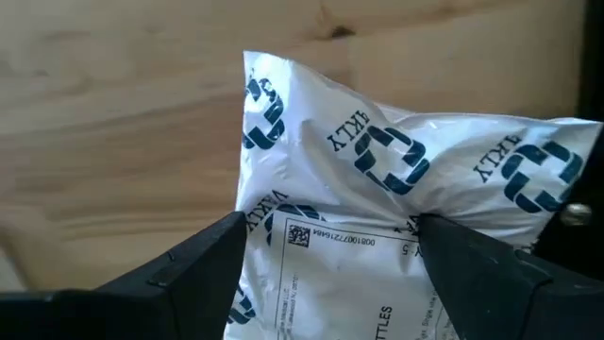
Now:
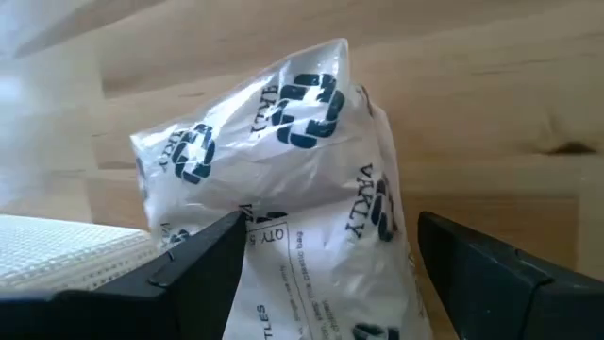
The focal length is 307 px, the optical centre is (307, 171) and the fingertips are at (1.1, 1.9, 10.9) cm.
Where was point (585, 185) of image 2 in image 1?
[353, 62]
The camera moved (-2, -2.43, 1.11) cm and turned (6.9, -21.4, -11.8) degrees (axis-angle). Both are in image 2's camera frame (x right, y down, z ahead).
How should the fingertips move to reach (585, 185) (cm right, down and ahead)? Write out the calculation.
Match in image 1: (353, 62)
Lens distortion: small
With the camera's turn undone = (353, 62) rotated by (-6.9, 21.4, 11.8) degrees = (500, 115)
Parallax in x = 500 - 585 = -85 px
Pixels from centre = 500 - 307 = 193 px
Depth = (focal length · move right - pixels from centre · move ahead) / parallax = (307 · (-2) - 193 · 1.11) / (-85) = (-614 - 214.23) / (-85) = -828.23 / (-85) = 9.7 cm
Right of the camera = (x - centre x) · depth / focal length = (585 - 307) · 9.7 / 307 = 8.8 cm
Down from the camera = (y - centre y) · depth / focal length = (185 - 171) · 9.7 / 307 = 0.4 cm
From the fingertips = (right, down, depth) - fingertips = (8.8, 0.4, 9.7) - (1.1, 1.9, 10.9) = (7.7, -1.5, -1.2) cm
Would closing now pinch that exact spot? no
